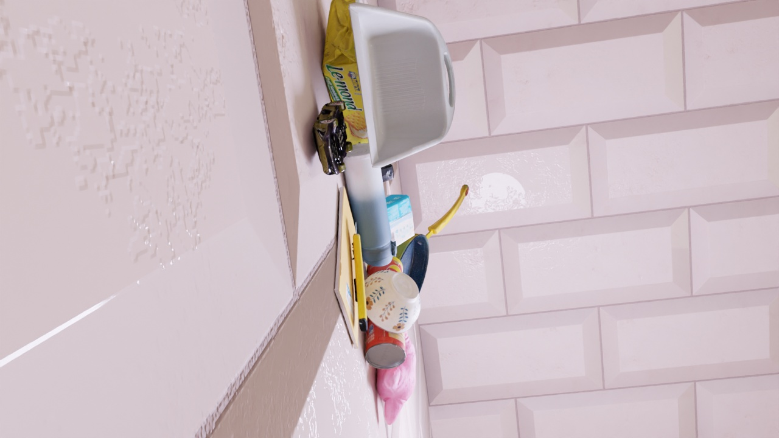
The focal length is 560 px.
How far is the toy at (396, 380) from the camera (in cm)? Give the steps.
Edge pixels: (406, 335), (387, 424)
Real size parallel to the image plane ≈ 17.5 cm
Size in pixels = √((406 - 387)² + (424 - 335)²) = 91 px
Depth = focal length × real size / size in pixels = 560 × 17.5 / 91 = 107.7 cm
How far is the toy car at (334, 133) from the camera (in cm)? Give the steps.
Edge pixels: (324, 104), (339, 174)
Real size parallel to the image plane ≈ 9.2 cm
Size in pixels = √((339 - 324)² + (174 - 104)²) = 72 px
Depth = focal length × real size / size in pixels = 560 × 9.2 / 72 = 71.6 cm
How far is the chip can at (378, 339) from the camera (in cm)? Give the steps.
Edge pixels: (392, 258), (391, 368)
Real size parallel to the image plane ≈ 19.9 cm
Size in pixels = √((392 - 391)² + (368 - 258)²) = 110 px
Depth = focal length × real size / size in pixels = 560 × 19.9 / 110 = 101.3 cm
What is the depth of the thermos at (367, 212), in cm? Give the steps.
Edge pixels: (358, 143), (380, 266)
Real size parallel to the image plane ≈ 21.7 cm
Size in pixels = √((380 - 358)² + (266 - 143)²) = 125 px
Depth = focal length × real size / size in pixels = 560 × 21.7 / 125 = 97.2 cm
